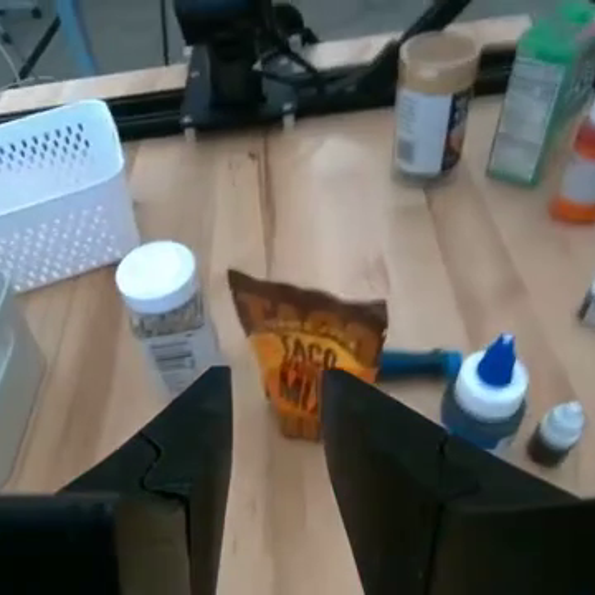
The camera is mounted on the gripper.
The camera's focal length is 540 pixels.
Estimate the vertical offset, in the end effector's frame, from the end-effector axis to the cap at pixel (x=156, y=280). down 3.3 cm
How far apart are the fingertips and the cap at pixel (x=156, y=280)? about 19.1 cm
